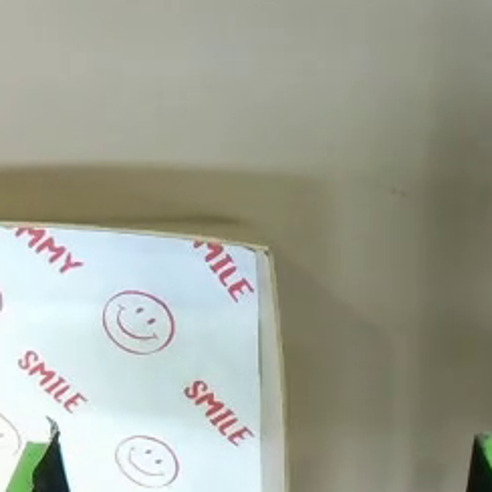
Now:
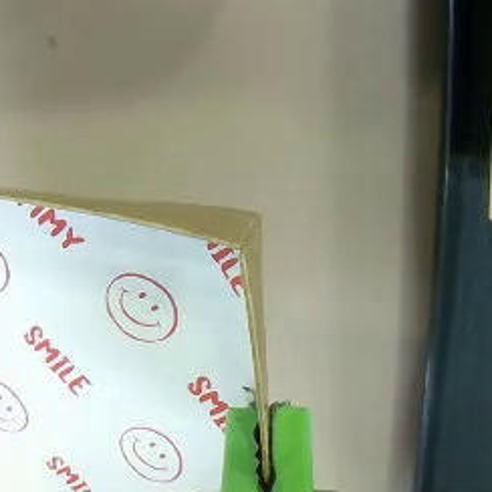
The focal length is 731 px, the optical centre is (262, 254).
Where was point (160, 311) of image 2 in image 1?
moved
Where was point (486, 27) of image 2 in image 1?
out of view
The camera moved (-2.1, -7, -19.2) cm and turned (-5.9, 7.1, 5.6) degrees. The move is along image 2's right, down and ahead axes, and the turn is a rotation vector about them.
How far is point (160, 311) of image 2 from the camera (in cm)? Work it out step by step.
Same point in image 1: it moved, so can't triangulate
Depth ≈ 13.7 cm
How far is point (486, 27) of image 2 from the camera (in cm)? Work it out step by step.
Same point in image 1: out of view, so can't triangulate
Depth ≈ 24.9 cm
